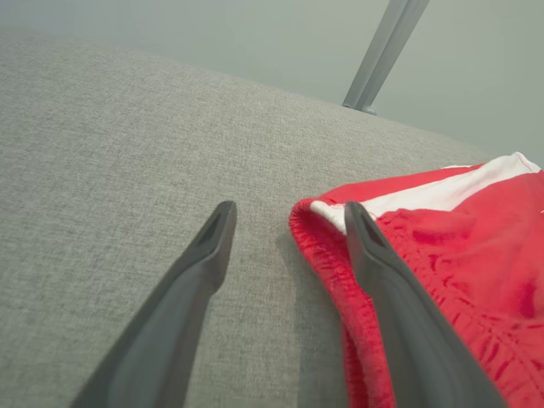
- the spot at (229,193) distance from viewpoint (cm): 15
- camera range to the slanted strut at (383,51) (cm): 49
- depth at the spot at (18,292) (cm): 10
